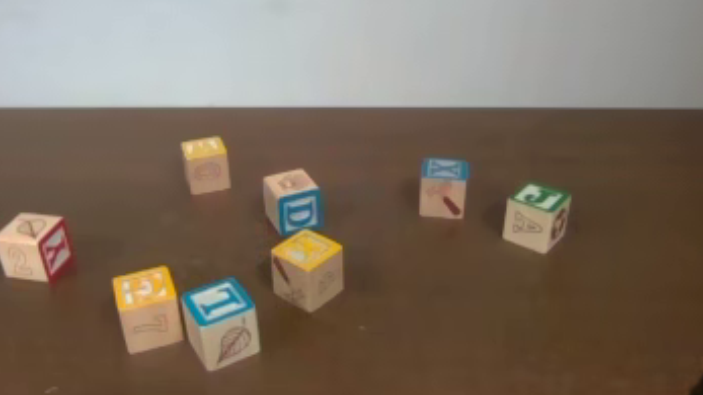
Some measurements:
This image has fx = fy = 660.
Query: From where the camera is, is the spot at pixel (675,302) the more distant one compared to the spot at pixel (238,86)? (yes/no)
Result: No
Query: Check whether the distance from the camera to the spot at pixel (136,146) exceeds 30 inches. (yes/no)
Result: No
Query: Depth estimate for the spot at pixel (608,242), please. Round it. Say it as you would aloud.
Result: Seventeen inches
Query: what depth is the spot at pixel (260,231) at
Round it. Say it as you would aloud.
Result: Seventeen inches
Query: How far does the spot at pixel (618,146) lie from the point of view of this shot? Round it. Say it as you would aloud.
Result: Twenty-two inches
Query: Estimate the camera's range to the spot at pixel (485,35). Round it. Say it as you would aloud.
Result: Twenty-three inches
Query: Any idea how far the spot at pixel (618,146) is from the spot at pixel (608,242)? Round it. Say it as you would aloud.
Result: Six inches
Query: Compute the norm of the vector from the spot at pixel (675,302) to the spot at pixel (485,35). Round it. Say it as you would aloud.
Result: Twelve inches
